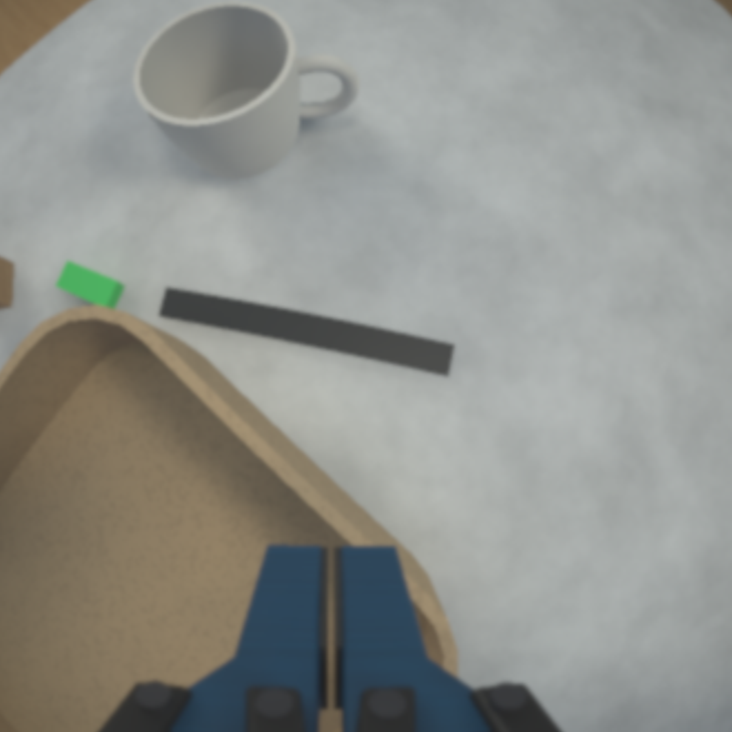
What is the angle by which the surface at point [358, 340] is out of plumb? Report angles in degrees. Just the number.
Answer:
89
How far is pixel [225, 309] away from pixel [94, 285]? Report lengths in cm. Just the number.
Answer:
8.4
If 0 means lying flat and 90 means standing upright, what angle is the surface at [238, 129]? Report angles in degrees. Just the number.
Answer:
89
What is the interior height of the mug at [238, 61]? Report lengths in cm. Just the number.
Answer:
7.5
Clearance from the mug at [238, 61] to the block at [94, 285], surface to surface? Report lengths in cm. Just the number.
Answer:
8.4
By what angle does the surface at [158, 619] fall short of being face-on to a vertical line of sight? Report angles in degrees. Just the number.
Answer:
0
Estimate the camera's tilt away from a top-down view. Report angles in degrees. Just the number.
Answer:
7
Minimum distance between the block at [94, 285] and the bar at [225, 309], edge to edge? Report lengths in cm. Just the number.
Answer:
2.9
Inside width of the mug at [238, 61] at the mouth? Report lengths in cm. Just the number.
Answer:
7.9
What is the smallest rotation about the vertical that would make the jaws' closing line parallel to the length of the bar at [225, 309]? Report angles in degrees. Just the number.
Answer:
12
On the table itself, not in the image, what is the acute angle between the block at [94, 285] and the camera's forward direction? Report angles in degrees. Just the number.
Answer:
65
